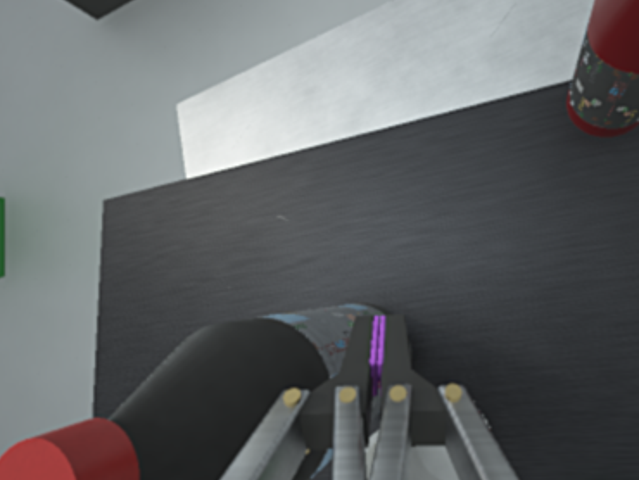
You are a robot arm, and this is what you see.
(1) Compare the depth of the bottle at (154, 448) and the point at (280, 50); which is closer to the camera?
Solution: It's the bottle at (154, 448).
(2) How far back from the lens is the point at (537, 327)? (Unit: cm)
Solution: Close to 21.1cm.
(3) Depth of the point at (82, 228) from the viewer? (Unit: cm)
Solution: It's 194.3cm away.
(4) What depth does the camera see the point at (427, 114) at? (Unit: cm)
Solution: Maybe 25.9cm.
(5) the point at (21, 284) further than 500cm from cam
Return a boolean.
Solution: False
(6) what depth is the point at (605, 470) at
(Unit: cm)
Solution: 18.8cm or so.
